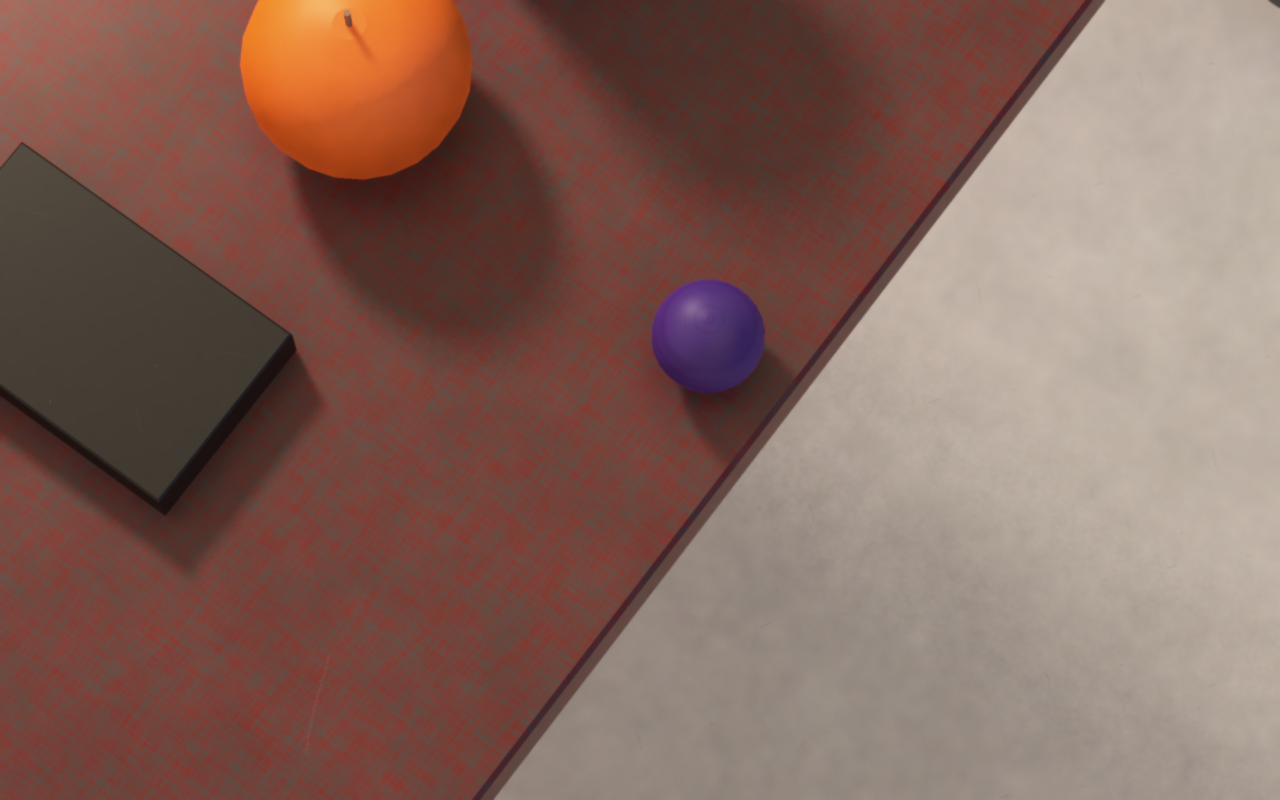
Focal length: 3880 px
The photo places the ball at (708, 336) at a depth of 1.34 metres.
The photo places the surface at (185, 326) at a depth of 1.36 metres.
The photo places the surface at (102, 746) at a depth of 1.34 metres.
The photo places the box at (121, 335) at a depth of 1.36 metres.
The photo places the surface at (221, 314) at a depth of 1.36 metres.
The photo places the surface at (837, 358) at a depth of 2.18 metres.
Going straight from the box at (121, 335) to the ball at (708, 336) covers 0.21 metres.
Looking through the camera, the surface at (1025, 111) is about 2.22 metres away.
